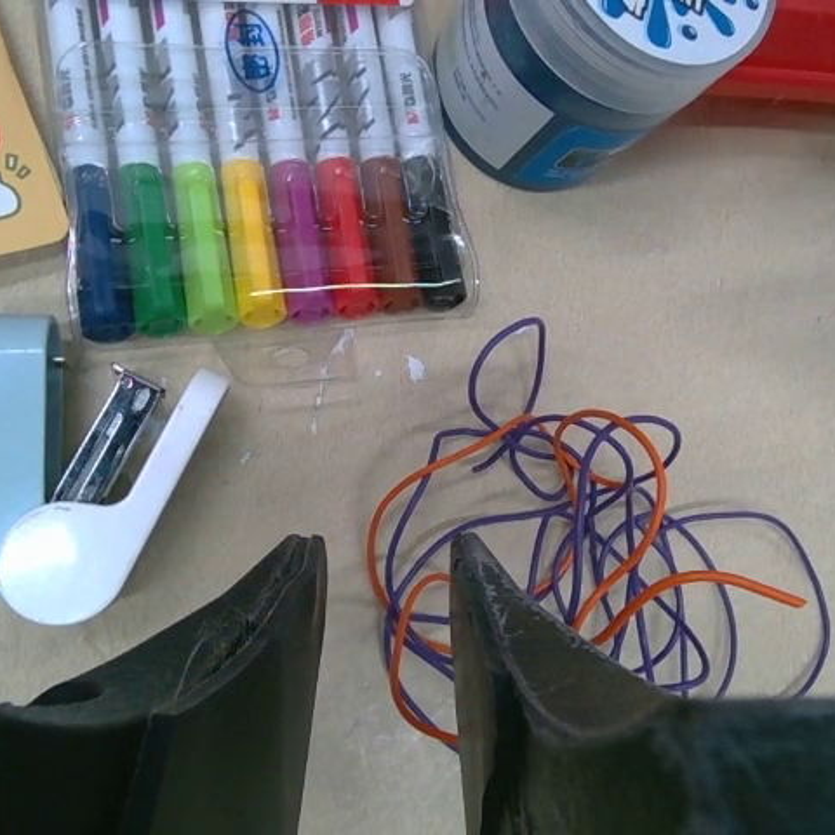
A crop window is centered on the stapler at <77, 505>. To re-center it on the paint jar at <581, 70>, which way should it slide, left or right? right
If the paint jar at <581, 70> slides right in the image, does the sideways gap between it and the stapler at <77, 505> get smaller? no
